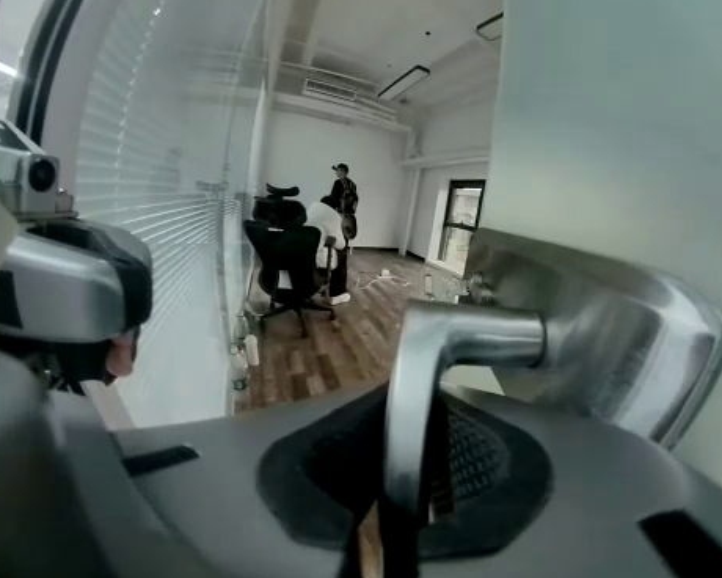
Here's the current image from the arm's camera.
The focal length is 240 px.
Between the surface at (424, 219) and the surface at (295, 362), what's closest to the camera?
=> surface at (295, 362)
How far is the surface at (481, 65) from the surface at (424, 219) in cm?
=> 310
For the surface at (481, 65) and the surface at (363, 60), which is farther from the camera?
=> surface at (363, 60)
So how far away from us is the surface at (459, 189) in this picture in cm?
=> 411
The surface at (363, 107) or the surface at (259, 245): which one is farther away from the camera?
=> surface at (363, 107)
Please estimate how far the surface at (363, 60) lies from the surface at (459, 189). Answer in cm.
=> 291
